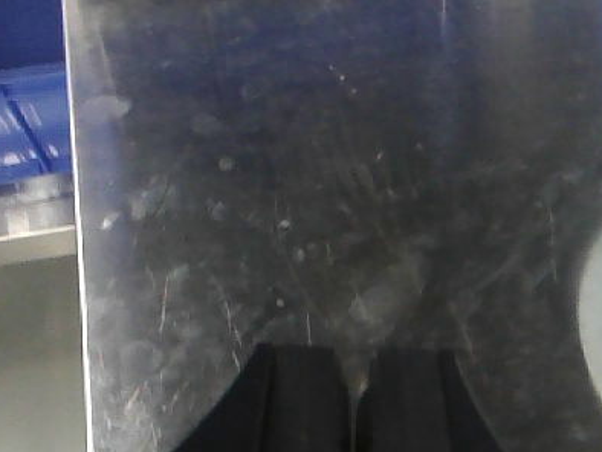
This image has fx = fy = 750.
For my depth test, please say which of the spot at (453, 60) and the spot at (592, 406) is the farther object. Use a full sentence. Of the spot at (453, 60) and the spot at (592, 406), the one farther from the camera is the spot at (453, 60).
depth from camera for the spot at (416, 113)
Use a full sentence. From the lens, the spot at (416, 113) is about 37.2 cm away.
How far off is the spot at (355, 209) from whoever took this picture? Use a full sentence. Seen from the camera, the spot at (355, 209) lies at a depth of 34.7 cm.
